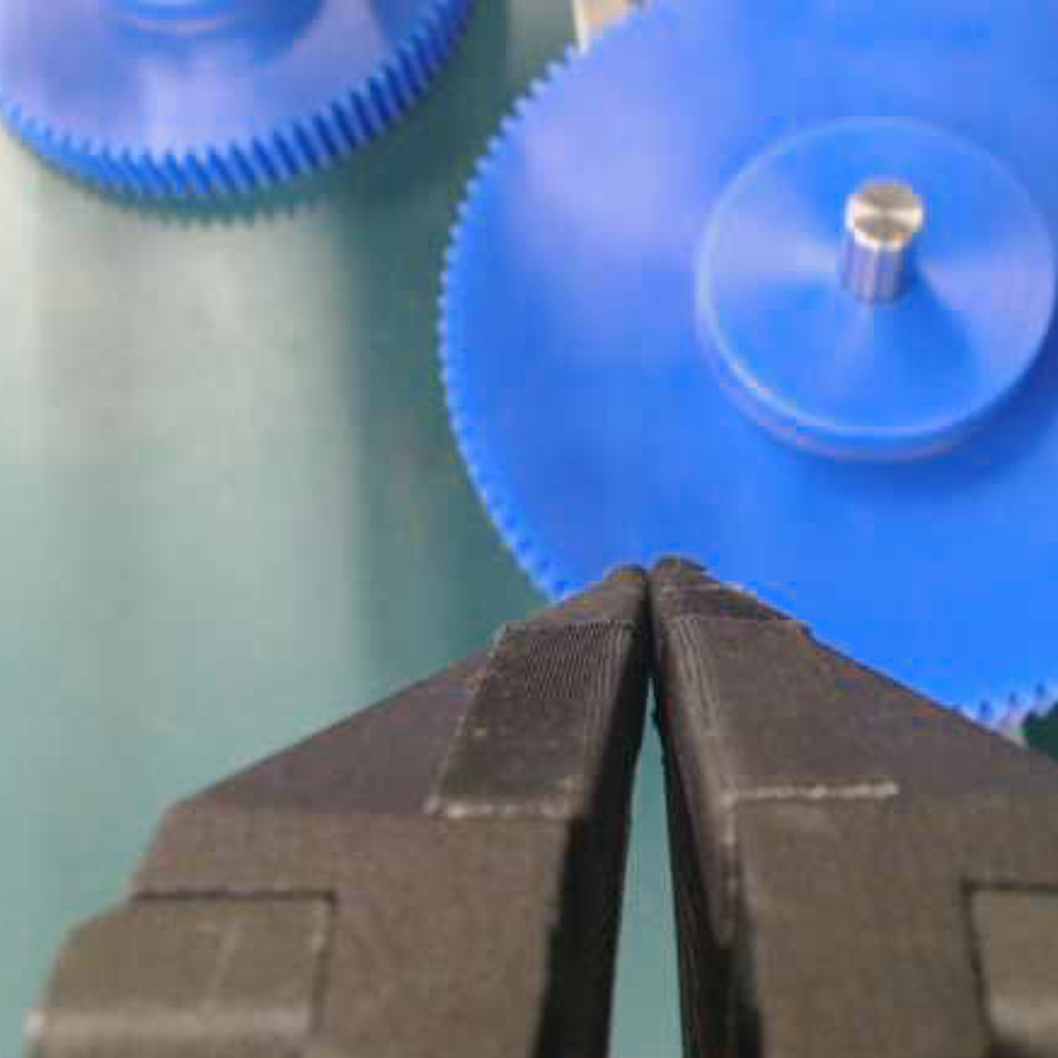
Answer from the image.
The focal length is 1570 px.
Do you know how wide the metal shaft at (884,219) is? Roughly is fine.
approximately 10 mm
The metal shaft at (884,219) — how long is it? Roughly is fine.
approximately 20 mm
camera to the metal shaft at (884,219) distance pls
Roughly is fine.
approximately 244 mm
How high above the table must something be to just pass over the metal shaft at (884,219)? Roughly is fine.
approximately 82 mm
